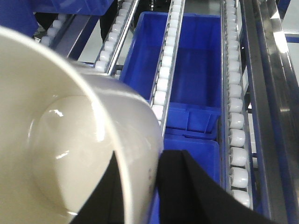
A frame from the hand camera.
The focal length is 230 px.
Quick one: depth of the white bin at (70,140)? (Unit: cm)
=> Approx. 17 centimeters
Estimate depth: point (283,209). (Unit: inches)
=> Approx. 14 inches
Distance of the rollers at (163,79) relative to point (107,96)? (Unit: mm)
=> Approx. 427 millimeters
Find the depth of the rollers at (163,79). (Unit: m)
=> Approx. 0.51 meters
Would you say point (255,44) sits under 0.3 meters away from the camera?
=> No
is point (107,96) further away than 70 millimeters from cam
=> Yes
